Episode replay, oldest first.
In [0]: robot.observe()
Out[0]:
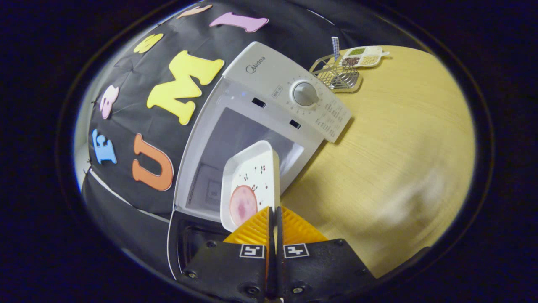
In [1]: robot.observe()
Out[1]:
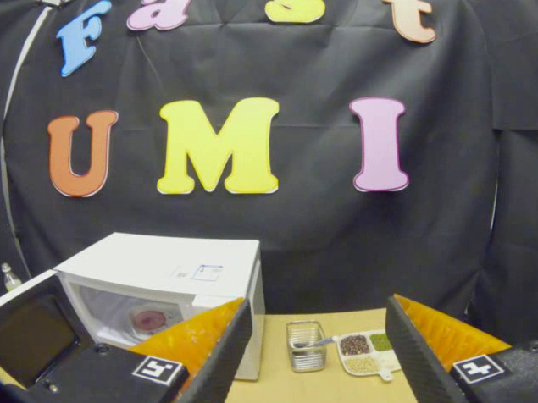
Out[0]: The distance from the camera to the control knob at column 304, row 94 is 6.9 inches.
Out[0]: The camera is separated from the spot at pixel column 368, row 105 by 8.3 inches.
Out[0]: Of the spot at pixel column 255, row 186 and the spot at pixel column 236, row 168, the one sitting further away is the spot at pixel column 236, row 168.
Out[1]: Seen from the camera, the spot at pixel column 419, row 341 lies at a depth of 3.3 inches.
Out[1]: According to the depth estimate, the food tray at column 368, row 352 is 19.2 inches from the camera.
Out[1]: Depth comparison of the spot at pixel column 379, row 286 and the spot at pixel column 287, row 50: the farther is the spot at pixel column 379, row 286.
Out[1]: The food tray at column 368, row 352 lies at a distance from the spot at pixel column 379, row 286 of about 14.1 inches.
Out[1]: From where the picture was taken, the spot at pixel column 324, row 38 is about 26.9 inches away.
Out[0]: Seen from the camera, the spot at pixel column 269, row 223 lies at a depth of 4.1 inches.
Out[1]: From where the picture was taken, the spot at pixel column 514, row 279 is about 23.0 inches away.
